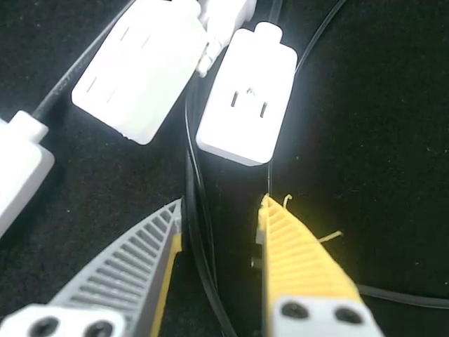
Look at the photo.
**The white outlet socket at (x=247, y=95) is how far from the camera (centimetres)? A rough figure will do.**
The camera is 13 centimetres from the white outlet socket at (x=247, y=95).

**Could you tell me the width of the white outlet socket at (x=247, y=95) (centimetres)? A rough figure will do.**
The white outlet socket at (x=247, y=95): about 3 centimetres.

